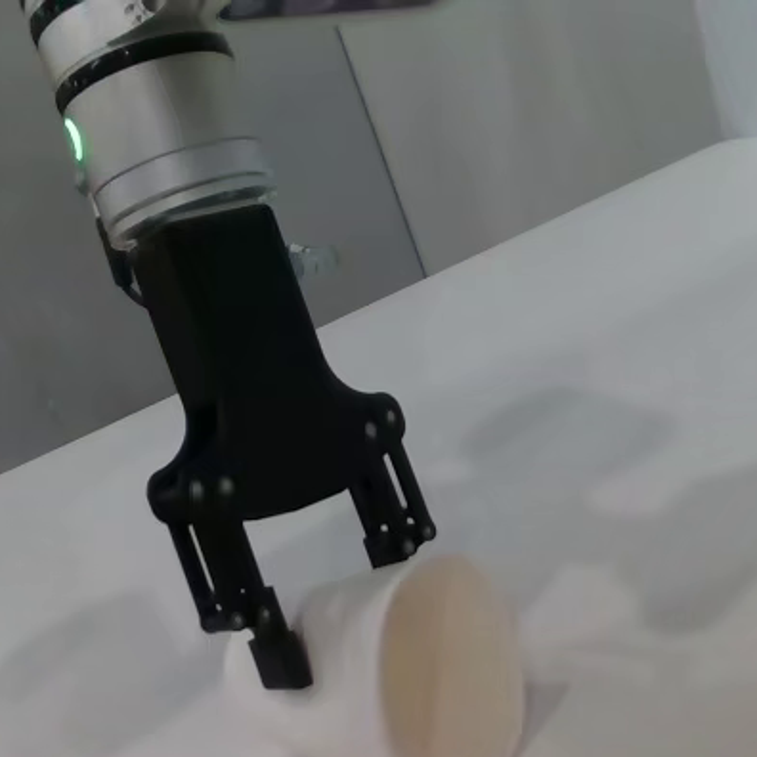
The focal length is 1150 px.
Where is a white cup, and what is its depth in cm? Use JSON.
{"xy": [411, 708], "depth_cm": 35.3}
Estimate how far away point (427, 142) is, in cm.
179.4
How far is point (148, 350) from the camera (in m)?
2.027
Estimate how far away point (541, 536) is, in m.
0.486
